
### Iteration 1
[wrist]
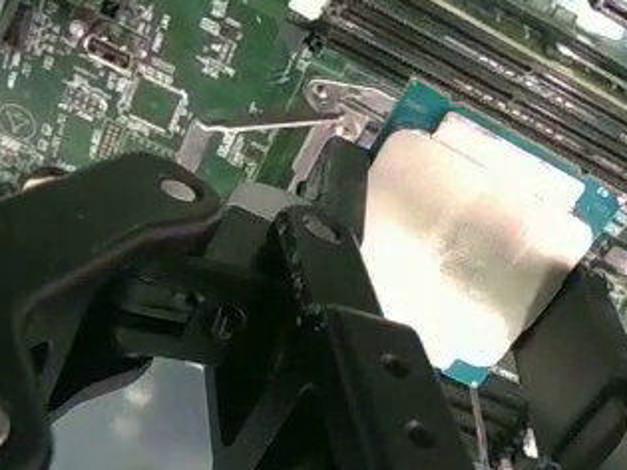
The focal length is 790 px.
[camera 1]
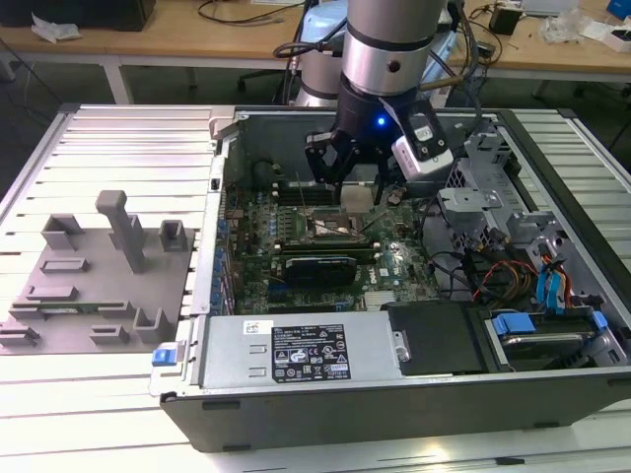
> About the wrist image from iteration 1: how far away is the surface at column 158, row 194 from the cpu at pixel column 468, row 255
6 cm

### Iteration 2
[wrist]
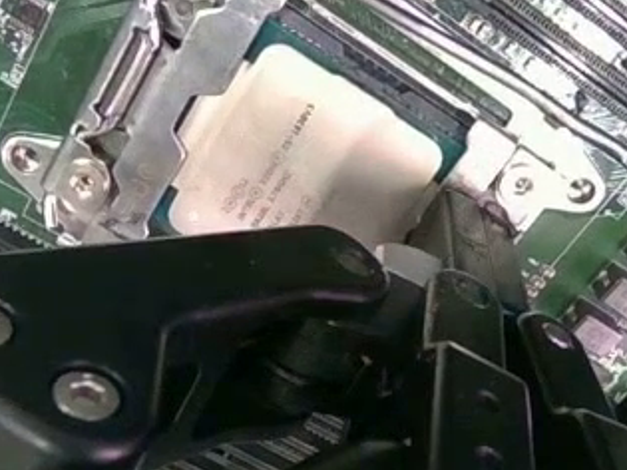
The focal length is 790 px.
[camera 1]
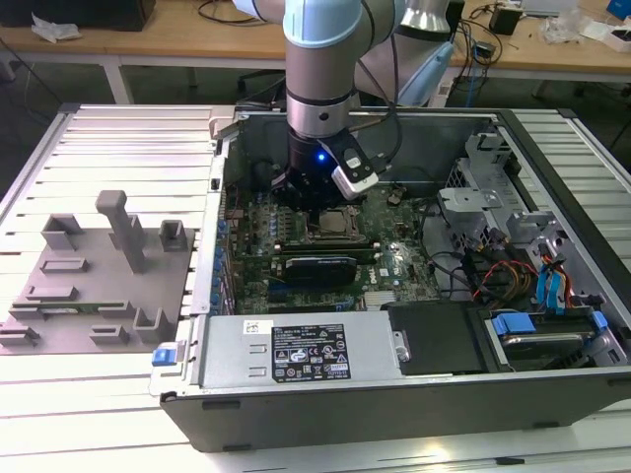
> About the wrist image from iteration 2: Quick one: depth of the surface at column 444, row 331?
11 cm

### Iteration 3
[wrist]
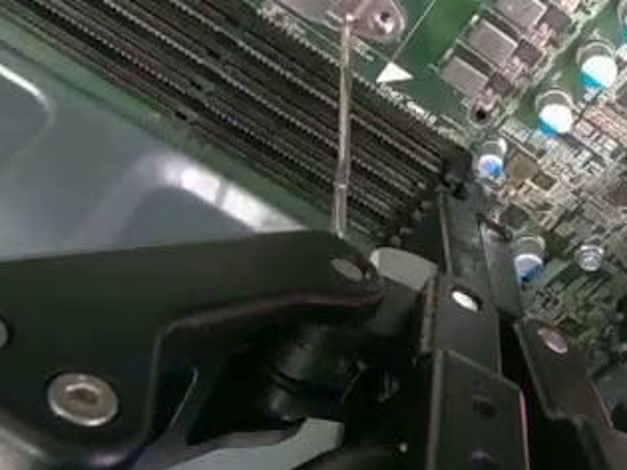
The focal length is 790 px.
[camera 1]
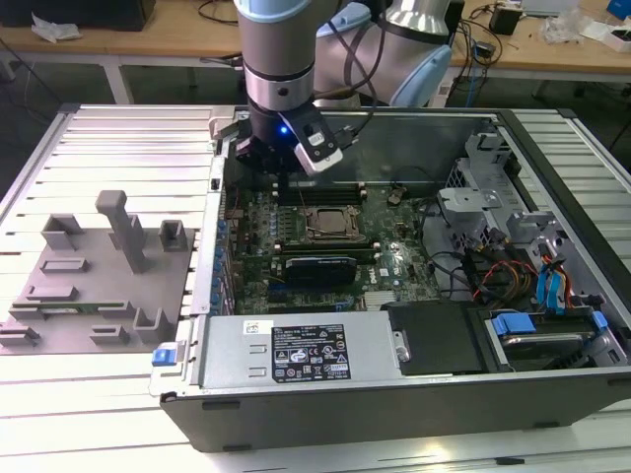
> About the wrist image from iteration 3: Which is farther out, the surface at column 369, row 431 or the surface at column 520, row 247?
the surface at column 520, row 247
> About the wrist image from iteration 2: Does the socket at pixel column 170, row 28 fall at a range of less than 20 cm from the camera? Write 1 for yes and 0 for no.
1
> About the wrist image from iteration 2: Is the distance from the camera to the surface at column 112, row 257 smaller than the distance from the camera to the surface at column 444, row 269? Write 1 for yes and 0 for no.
1
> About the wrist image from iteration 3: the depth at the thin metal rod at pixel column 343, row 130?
20 cm
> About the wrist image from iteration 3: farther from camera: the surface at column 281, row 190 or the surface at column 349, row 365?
the surface at column 281, row 190
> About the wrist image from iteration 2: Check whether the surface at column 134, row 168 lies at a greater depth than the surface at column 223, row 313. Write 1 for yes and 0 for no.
1
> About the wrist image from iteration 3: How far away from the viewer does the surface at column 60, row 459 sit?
7 cm
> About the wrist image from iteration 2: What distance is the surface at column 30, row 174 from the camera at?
16 cm
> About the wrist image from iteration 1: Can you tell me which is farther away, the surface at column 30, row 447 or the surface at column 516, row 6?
the surface at column 516, row 6
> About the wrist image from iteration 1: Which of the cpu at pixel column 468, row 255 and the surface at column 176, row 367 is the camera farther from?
the surface at column 176, row 367
